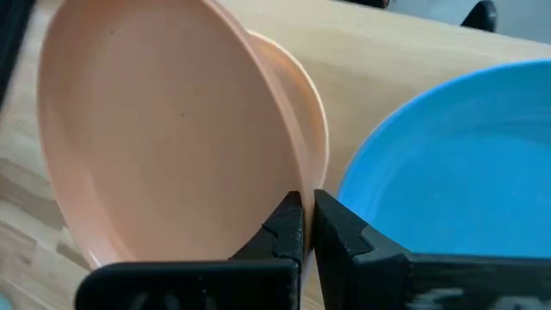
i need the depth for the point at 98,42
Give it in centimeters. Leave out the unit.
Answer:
14.3
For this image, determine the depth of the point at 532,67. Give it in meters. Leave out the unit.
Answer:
0.139
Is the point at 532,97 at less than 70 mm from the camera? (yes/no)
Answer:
No.
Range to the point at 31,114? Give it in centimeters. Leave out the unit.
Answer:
48.4
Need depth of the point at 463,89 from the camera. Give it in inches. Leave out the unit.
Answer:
5.9
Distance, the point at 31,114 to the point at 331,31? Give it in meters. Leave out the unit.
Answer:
0.549
